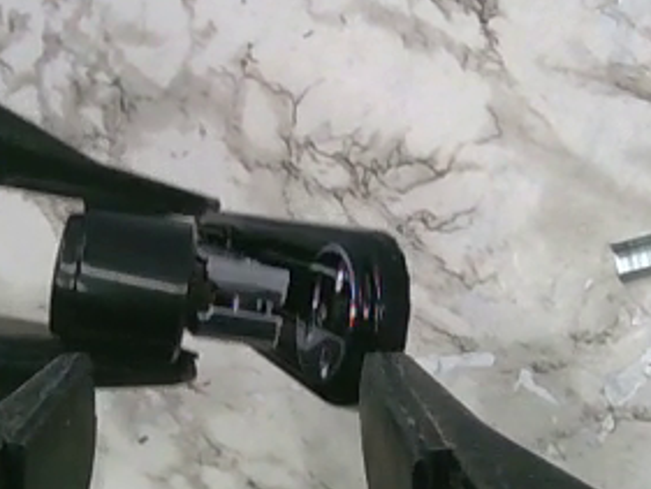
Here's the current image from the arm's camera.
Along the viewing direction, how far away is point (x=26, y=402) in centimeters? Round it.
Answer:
About 12 centimeters from the camera.
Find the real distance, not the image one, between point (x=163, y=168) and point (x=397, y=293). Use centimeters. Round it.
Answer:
That's roughly 33 centimeters.
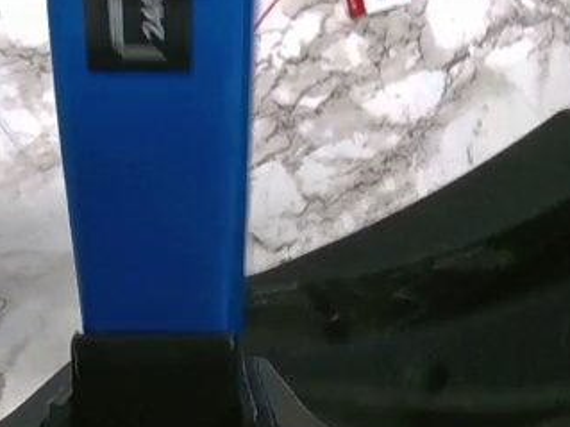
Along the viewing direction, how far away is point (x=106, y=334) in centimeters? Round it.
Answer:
About 11 centimeters from the camera.
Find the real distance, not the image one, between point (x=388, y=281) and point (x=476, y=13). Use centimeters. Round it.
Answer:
That's roughly 34 centimeters.
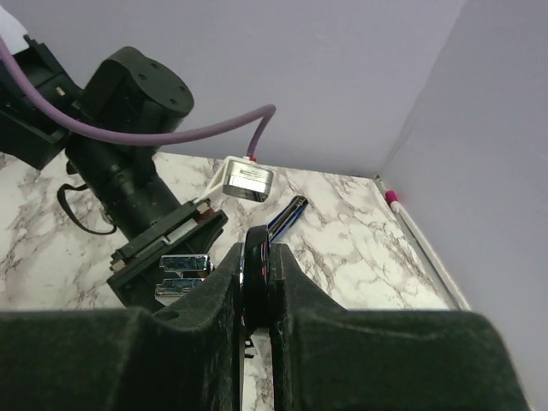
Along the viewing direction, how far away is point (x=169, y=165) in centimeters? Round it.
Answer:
About 62 centimeters from the camera.
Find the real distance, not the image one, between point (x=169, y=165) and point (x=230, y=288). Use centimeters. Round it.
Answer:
That's roughly 56 centimeters.
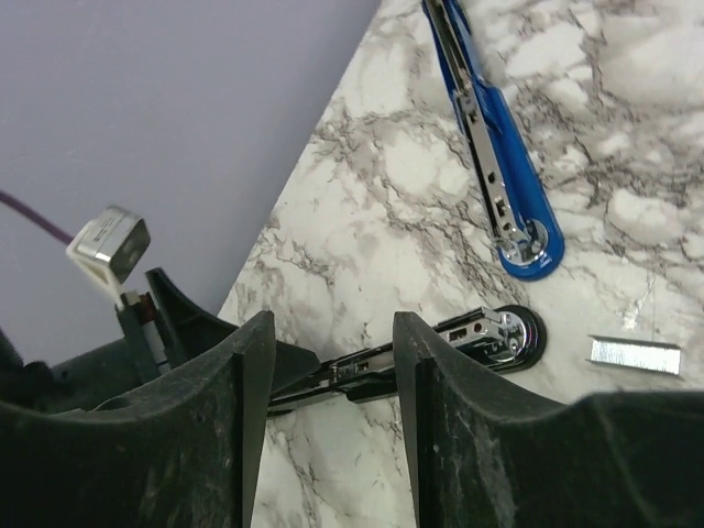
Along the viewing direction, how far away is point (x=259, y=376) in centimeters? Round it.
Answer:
About 11 centimeters from the camera.
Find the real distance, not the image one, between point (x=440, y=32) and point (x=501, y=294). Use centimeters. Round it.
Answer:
That's roughly 22 centimeters.
